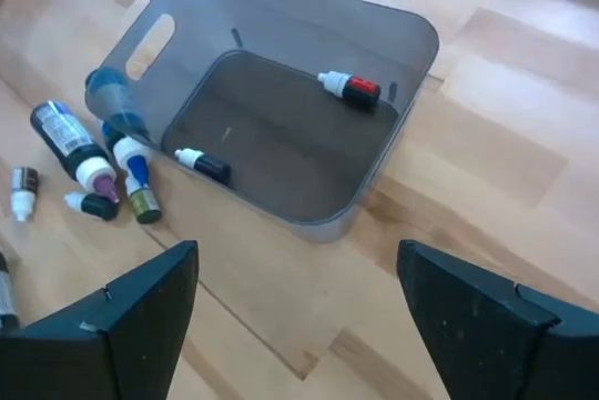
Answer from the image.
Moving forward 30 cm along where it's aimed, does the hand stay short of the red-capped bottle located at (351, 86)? no
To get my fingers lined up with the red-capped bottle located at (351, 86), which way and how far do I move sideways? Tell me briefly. 4.7 cm right, roughly.
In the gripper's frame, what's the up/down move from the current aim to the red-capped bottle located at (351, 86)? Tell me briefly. You need 4.0 cm up.
